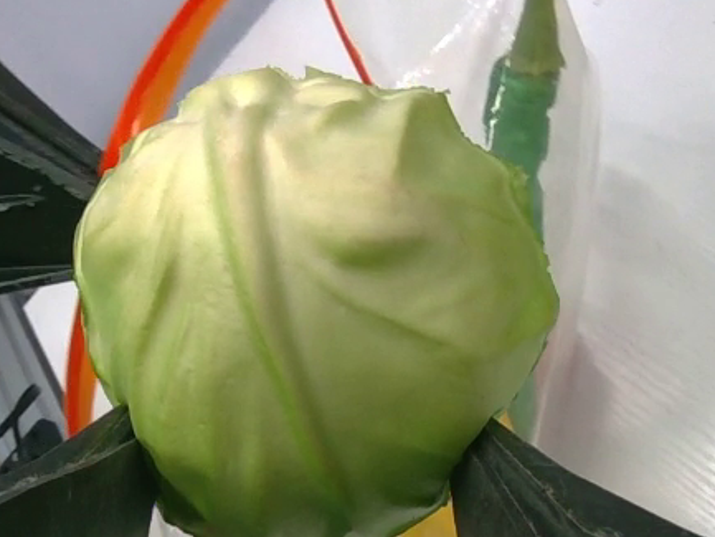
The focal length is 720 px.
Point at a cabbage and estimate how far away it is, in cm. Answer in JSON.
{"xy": [314, 268], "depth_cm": 10.8}
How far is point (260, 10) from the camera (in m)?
0.639
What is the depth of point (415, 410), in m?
0.113
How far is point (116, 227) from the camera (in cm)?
12.1
